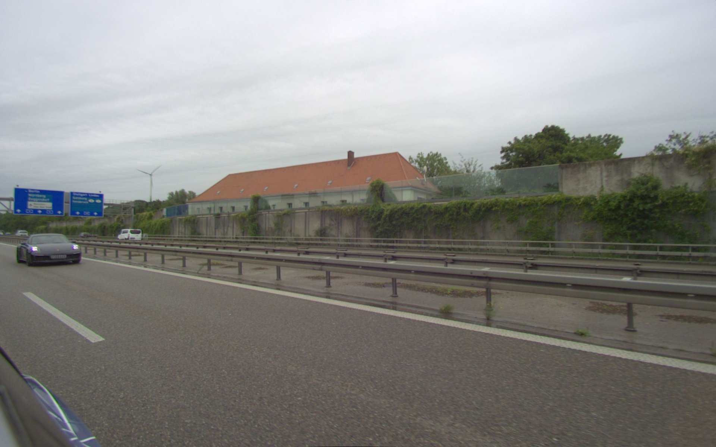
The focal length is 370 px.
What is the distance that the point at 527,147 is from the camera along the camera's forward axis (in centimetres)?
3407

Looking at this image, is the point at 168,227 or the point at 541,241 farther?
the point at 168,227

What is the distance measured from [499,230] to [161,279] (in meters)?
22.9

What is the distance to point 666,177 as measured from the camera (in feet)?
70.3

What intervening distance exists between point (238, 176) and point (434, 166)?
3555 cm

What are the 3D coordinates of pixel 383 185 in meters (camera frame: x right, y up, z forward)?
(2.91, 3.31, 34.74)

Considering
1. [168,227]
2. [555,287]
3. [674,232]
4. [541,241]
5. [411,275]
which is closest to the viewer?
[555,287]

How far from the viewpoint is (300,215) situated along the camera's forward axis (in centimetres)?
4224

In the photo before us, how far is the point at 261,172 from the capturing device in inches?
2552

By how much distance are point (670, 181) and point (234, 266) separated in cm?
2411

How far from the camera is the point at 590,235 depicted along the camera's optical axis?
23.3m

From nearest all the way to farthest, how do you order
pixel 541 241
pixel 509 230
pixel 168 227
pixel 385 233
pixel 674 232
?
pixel 674 232 → pixel 541 241 → pixel 509 230 → pixel 385 233 → pixel 168 227

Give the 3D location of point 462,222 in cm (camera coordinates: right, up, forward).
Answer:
(854, -6, 2877)

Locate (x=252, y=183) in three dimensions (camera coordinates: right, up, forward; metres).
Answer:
(-16.88, 6.29, 62.71)

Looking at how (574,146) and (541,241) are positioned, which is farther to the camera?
(574,146)

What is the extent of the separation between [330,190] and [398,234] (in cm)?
1968

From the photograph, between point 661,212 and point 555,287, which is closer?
point 555,287

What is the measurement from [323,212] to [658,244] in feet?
90.4

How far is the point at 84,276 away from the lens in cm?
1165

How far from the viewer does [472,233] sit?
28191 mm

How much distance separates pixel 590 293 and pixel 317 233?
35.8 meters

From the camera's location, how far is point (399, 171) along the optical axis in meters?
46.3

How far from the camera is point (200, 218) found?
5720 centimetres
